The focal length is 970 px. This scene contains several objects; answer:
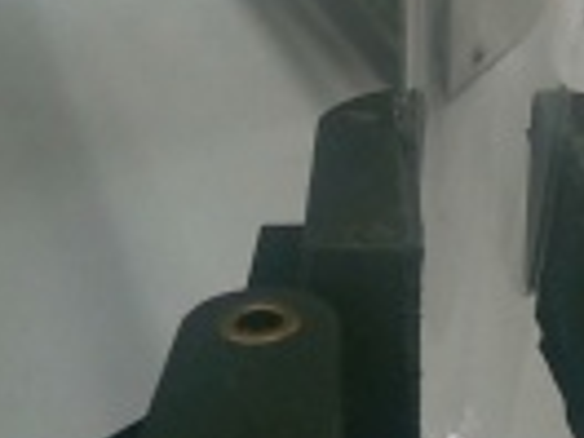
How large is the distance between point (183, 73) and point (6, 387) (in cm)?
9.3

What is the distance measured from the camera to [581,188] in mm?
81

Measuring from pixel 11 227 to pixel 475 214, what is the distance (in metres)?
0.166

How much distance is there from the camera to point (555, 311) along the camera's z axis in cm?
8.8

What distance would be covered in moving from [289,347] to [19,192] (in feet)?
0.585

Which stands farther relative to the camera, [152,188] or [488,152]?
[152,188]

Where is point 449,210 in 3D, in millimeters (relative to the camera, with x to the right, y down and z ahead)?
(14, -1, 84)

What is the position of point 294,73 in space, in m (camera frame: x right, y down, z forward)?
(0.001, -0.038, 0.251)

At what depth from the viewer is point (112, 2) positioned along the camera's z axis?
10.83 inches

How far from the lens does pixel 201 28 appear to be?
26.5cm

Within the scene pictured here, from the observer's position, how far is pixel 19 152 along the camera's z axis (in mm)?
244

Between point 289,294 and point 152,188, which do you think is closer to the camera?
point 289,294

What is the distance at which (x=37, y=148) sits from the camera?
0.800 feet

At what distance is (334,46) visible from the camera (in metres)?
0.255

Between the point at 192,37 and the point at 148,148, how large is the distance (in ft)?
0.131

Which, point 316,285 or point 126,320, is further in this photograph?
point 126,320

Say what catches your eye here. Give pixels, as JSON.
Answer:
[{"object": "test tube", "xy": [488, 73]}]

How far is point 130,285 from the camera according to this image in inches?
8.52
